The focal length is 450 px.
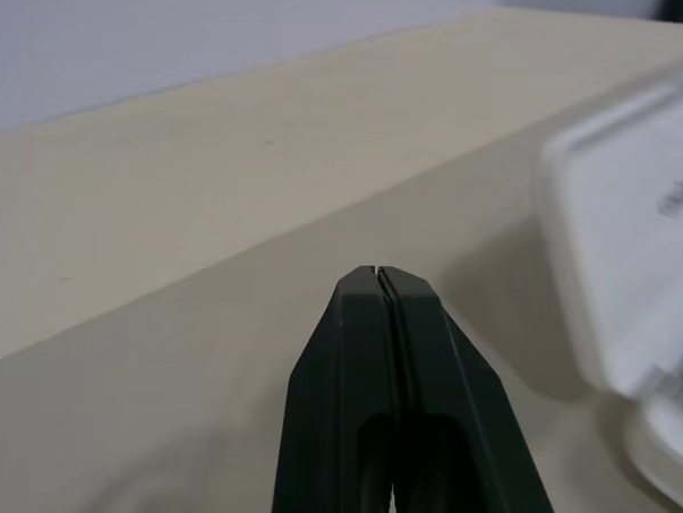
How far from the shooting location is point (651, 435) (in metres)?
0.137

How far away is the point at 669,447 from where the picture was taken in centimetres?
13.3

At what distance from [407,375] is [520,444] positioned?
0.017 metres

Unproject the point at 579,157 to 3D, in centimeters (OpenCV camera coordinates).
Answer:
(7.3, -3.0, 13.6)

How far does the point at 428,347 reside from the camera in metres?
0.067

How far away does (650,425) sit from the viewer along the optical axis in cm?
13.9

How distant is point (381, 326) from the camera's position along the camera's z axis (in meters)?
0.070

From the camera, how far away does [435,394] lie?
0.198ft

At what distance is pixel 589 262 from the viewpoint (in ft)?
0.453

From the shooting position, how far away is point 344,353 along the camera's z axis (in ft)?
0.214

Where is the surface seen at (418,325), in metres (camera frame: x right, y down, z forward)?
(0.012, 0.011, 0.070)

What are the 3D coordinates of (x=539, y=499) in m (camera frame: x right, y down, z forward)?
(0.024, 0.030, 0.055)

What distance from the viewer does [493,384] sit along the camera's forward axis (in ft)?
0.214
